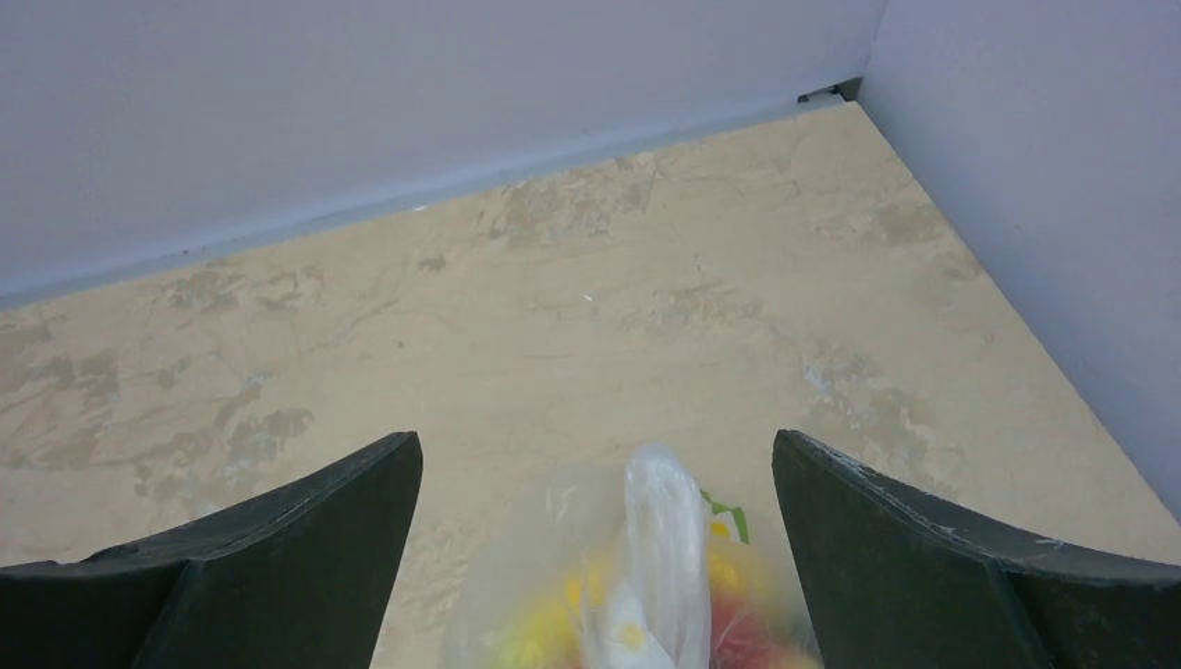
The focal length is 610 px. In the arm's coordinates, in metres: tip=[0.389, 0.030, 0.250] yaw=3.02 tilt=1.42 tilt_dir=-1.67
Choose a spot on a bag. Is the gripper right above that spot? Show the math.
Bag: pixel (621, 581)
Going straight down, the gripper lands at: (629, 562)
Offset right in the picture ~ -0.003 m
Offset up in the picture ~ -0.006 m
Picture right, in the arm's axes = (cos(yaw), sin(yaw)) = (cos(3.02), sin(3.02)) = (-0.993, 0.121)
Picture up, in the arm's axes = (-sin(yaw), cos(yaw)) = (-0.121, -0.993)
Move = offset right * picture right + offset up * picture up = -0.003 * (-0.993, 0.121) + (-0.006) * (-0.121, -0.993) = (0.004, 0.006) m
Goal = tip + move = (0.389, 0.030) + (0.004, 0.006) = (0.393, 0.036) m
Length of the move = sqrt(0.004**2 + 0.006**2) = 0.007 m
Lined up (within 0.02 m)? 0.007 < 0.02, so yes
